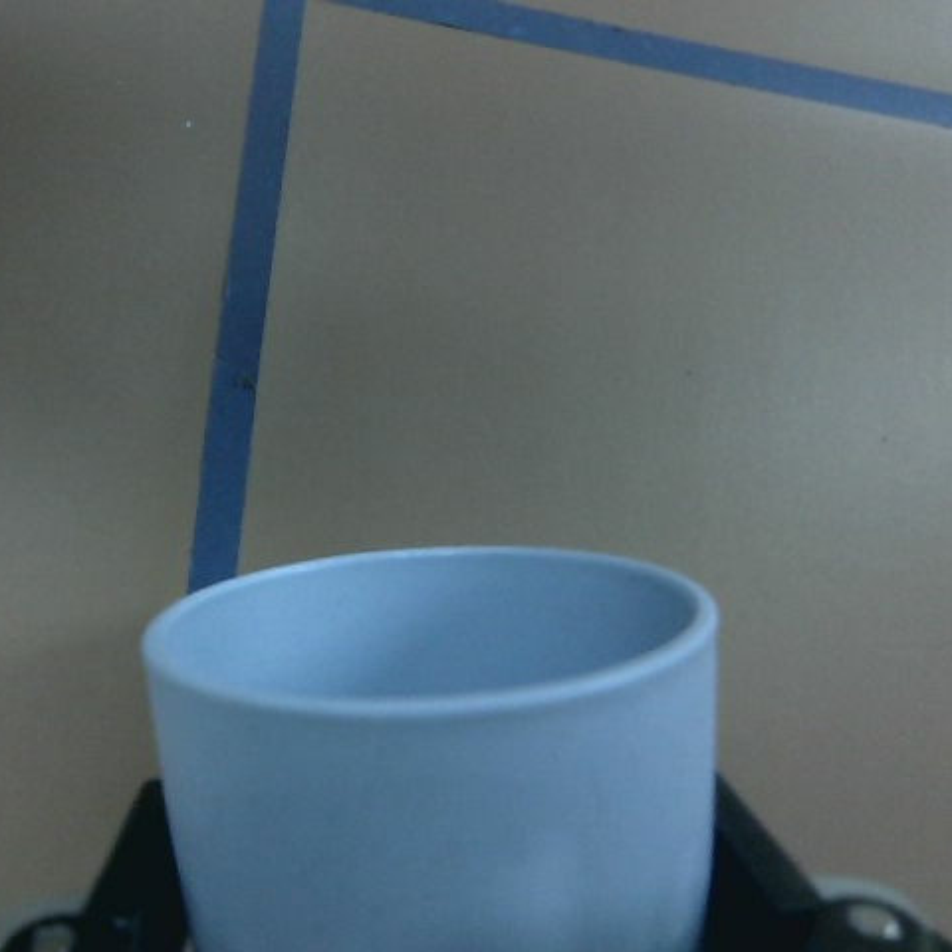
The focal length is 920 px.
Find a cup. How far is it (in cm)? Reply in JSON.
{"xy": [427, 748], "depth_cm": 11.1}
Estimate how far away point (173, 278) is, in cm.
20.7
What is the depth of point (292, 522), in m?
0.20
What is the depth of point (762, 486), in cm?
22.1
